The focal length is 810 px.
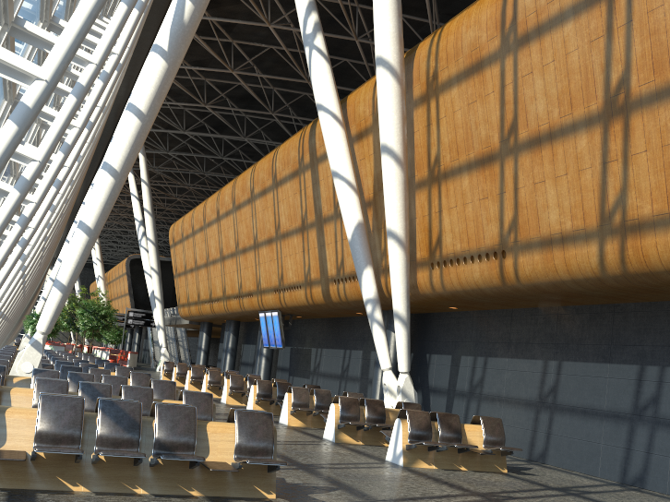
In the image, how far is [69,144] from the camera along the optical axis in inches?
423

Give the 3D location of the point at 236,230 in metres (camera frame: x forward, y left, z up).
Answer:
(31.08, 3.69, 0.76)

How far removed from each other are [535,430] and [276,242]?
13.0m

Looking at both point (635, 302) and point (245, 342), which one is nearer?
point (635, 302)

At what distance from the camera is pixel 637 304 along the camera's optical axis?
13432 mm

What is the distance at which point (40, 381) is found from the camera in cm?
1057

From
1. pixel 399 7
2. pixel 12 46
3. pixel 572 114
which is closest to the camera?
pixel 12 46

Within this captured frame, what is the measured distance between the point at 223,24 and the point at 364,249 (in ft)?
81.6

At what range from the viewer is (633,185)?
11.0 metres

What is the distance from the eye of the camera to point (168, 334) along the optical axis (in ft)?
194

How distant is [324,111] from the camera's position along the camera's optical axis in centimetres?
1965

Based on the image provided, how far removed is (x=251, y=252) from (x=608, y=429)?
17921 mm

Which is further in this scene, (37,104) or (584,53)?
(584,53)

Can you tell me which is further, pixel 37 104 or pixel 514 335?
pixel 514 335

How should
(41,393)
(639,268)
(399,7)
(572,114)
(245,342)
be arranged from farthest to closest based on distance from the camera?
(245,342) → (399,7) → (572,114) → (639,268) → (41,393)

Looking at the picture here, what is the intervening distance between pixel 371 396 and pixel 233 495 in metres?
13.4

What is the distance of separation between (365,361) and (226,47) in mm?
24944

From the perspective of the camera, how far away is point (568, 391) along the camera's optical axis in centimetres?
1475

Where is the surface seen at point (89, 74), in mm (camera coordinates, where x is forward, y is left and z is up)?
(8249, 2394, 1711)

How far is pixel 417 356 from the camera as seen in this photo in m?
20.8

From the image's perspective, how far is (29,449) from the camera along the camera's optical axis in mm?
7610

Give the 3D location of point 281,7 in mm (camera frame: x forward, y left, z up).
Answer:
(37290, 2359, 10730)

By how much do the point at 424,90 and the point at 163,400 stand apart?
839cm
